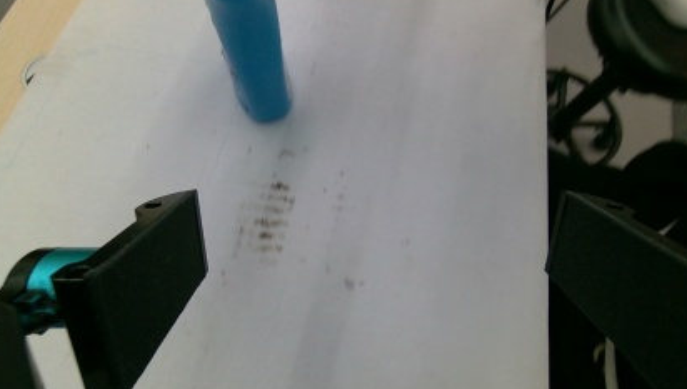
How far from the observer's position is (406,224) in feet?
1.045

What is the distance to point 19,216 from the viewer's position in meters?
0.305

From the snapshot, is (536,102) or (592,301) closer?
(592,301)

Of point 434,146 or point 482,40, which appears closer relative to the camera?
point 434,146

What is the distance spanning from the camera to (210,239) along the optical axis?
12.03 inches

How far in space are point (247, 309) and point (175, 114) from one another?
0.200m

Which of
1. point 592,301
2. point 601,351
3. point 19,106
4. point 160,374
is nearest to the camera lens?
point 592,301

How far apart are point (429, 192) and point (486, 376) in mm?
155

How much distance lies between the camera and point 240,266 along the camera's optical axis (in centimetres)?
29.8

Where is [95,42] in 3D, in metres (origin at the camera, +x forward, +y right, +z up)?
(0.379, -0.261, 0.160)

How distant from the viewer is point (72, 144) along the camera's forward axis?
1.092 ft

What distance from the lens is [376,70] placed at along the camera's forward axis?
380mm

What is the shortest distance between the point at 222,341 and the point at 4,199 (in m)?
0.230

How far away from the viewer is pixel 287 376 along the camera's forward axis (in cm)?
26.9

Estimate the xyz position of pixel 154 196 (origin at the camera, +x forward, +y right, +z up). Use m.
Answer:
(0.318, -0.167, -0.001)

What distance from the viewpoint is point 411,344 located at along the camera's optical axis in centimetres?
28.2

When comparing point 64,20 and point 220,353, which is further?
point 64,20

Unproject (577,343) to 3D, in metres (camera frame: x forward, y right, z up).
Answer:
(0.376, 0.246, -0.156)

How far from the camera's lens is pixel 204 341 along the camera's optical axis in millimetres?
275

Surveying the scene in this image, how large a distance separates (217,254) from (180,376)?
93 millimetres

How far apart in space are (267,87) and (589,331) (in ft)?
1.327

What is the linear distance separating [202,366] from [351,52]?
32.4cm

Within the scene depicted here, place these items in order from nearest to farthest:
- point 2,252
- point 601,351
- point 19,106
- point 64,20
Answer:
point 2,252
point 19,106
point 601,351
point 64,20
